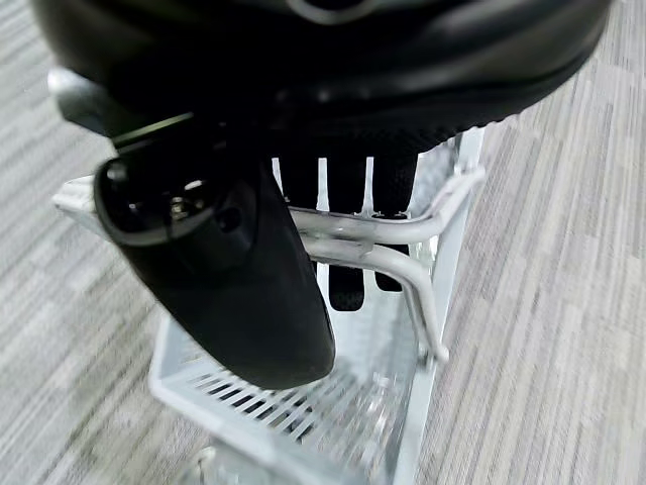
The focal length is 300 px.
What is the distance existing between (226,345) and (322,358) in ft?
0.108

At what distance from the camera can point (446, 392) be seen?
605mm

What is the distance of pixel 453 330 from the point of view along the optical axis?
65.9 cm

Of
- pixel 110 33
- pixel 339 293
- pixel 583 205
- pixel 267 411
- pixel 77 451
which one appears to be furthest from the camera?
pixel 583 205

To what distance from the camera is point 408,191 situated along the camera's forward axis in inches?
4.23

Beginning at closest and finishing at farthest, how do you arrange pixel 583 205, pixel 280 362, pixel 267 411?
pixel 280 362 < pixel 267 411 < pixel 583 205

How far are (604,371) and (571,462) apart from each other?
0.695ft

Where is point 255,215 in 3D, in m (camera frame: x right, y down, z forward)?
(-0.014, -0.008, 0.064)

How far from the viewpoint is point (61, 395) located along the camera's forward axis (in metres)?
0.547

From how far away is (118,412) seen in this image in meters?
0.545

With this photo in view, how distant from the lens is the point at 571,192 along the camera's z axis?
852 millimetres

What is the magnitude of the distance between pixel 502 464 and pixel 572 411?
0.194 meters

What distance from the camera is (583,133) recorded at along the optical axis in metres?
0.954

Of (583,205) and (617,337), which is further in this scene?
(583,205)

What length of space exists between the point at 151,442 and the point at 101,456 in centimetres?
8.3

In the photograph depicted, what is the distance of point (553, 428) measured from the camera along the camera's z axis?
0.593 m

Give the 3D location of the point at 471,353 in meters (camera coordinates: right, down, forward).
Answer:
(0.316, 0.214, 0.642)

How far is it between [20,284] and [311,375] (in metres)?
0.810

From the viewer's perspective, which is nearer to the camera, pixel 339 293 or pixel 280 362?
pixel 280 362

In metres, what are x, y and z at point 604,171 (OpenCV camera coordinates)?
(0.837, -0.240, 0.896)

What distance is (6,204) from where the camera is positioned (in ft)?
2.282

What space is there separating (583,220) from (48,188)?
1.363m

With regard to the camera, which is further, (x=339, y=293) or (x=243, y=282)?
(x=339, y=293)
